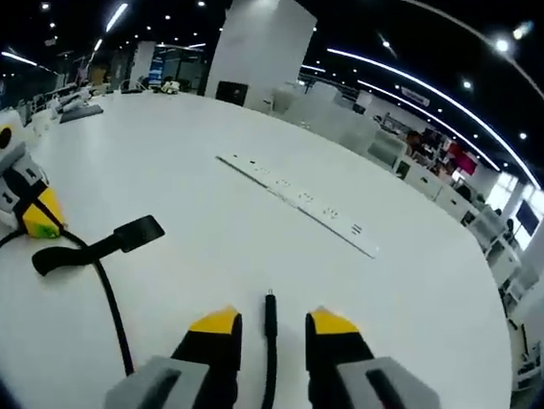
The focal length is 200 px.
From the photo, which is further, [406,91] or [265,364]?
[406,91]

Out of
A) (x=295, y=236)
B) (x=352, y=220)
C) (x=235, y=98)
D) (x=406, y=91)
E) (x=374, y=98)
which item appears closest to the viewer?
(x=295, y=236)

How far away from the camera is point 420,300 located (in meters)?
0.174

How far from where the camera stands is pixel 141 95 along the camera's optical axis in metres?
0.951

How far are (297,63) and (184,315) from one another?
352.3 cm

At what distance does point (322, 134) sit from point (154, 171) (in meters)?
0.805

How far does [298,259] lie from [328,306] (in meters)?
0.056

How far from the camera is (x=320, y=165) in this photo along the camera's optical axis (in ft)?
1.520

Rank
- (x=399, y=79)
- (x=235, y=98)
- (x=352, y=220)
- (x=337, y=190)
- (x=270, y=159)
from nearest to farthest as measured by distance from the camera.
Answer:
(x=352, y=220)
(x=337, y=190)
(x=270, y=159)
(x=235, y=98)
(x=399, y=79)

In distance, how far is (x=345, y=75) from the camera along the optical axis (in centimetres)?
442.5

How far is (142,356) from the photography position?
77 millimetres

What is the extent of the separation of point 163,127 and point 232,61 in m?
2.852

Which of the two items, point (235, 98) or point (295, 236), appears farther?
point (235, 98)

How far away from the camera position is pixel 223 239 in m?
0.184

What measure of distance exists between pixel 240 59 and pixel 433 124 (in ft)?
17.206

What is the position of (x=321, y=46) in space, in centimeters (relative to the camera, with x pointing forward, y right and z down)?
(368.2, 120.5, -386.7)

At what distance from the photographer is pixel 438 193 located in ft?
4.969

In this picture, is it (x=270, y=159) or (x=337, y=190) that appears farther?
(x=270, y=159)

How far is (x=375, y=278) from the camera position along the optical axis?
19.2 cm

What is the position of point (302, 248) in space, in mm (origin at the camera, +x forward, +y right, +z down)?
(204, 32, 46)

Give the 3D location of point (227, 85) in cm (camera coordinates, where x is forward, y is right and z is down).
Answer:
(234.7, -60.2, -161.7)

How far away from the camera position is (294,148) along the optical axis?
51.6cm

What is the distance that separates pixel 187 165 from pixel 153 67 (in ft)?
20.875
